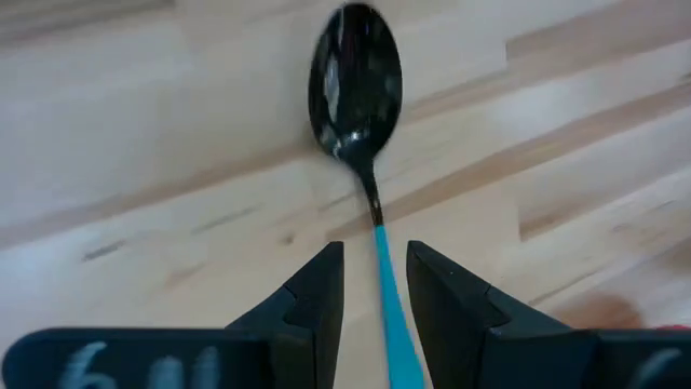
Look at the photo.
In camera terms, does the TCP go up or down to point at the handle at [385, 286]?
down
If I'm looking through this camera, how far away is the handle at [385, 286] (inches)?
7.1
